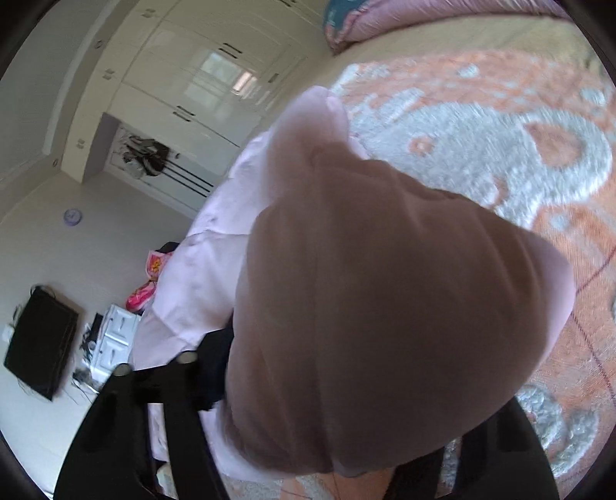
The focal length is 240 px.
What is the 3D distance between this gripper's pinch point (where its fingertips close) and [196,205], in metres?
3.454

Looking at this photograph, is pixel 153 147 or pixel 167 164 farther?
pixel 167 164

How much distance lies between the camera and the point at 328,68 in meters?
0.699

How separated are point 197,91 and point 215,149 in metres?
0.679

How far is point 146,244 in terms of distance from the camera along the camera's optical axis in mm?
2290

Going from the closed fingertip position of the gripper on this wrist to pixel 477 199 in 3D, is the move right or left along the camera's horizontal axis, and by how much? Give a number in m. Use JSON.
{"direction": "right", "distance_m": 0.090}

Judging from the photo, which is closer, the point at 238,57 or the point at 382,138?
the point at 382,138

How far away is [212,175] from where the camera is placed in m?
2.830

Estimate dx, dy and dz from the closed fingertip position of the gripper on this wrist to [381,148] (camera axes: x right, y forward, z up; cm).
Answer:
(6.8, 6.6, 13.3)

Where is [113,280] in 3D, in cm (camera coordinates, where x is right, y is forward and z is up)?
(-182.7, 167.4, -26.6)

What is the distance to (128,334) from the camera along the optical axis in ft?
4.039

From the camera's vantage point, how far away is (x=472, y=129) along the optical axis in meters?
0.116

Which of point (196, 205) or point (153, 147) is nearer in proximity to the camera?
point (153, 147)

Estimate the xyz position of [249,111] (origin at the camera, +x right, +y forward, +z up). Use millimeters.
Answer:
(-574, 2021, 1417)

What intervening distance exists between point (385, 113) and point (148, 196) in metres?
3.564

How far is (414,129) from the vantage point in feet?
0.551

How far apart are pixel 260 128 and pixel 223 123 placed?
1336 millimetres

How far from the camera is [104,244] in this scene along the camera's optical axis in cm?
180.6

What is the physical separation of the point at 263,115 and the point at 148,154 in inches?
64.20

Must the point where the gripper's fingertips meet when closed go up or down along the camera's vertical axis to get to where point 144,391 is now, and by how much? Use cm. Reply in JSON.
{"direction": "down", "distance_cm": 1.7}

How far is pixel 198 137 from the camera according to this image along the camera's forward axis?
206.7 cm

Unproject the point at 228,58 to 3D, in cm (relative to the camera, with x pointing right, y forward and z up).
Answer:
(-74.7, 160.7, 187.0)

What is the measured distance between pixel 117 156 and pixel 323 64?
3.086m

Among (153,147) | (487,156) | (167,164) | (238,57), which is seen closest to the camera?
(487,156)

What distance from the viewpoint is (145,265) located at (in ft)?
6.831

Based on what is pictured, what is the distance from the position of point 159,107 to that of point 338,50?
2.016 meters

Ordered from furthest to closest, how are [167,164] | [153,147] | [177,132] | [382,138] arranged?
[167,164], [153,147], [177,132], [382,138]
